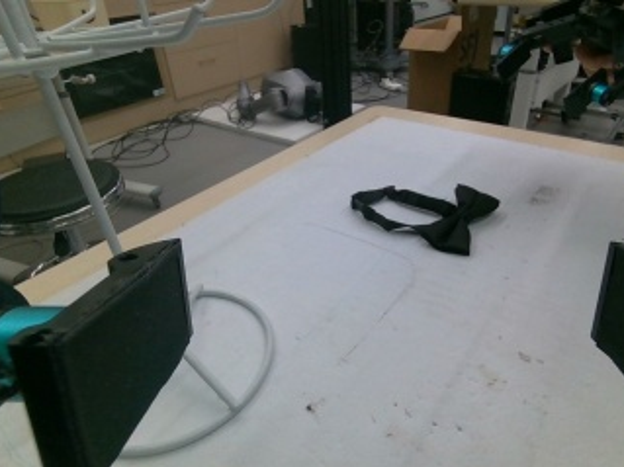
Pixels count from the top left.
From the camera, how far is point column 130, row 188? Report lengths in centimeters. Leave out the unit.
184.9

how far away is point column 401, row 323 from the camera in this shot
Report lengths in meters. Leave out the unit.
0.310

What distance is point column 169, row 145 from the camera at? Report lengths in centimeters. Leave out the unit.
243.9

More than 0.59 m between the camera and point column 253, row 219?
No

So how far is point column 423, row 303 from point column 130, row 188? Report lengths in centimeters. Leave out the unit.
175.9

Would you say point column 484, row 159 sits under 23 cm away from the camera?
No

